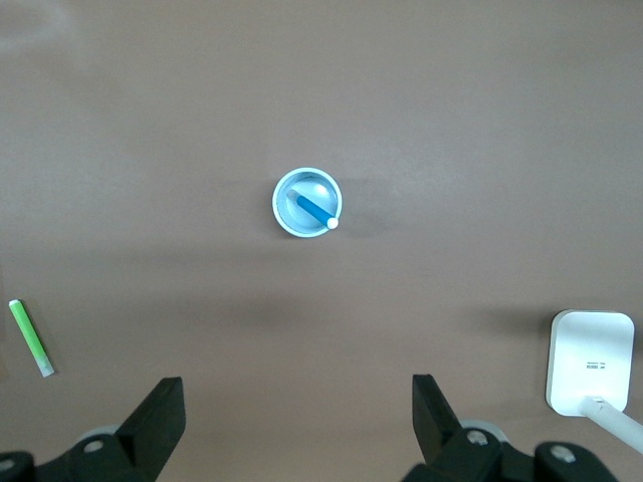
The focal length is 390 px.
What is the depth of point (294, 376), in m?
0.62
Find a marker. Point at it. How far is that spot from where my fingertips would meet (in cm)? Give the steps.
Where the fingertips would meet: at (298, 384), depth ~ 16.4 cm
Marker: at (16, 306), depth ~ 60.6 cm
Forward = object depth - fingertip depth = 60.6 - 16.4 = 44.2 cm
Right of the fingertips ~ -47.3 cm
Down from the fingertips ~ 4.1 cm
Total distance = sqrt(forward**2 + right**2 + down**2) = sqrt(44.2**2 + (-47.3)**2 + 4.1**2) = 64.9 cm
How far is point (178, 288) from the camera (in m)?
0.61
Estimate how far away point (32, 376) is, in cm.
62.9
